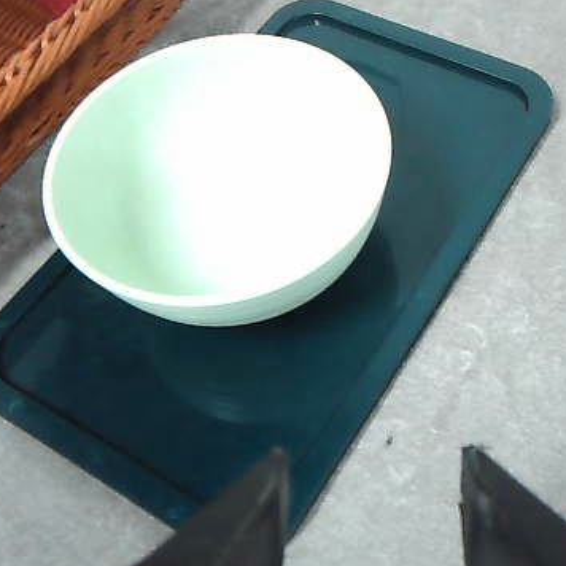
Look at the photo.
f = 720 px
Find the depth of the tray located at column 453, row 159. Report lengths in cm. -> 34.2 cm
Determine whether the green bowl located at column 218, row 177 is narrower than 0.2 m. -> yep
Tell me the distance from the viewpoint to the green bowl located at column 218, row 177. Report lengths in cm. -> 32.6 cm
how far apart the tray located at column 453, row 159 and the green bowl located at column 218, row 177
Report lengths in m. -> 0.110 m
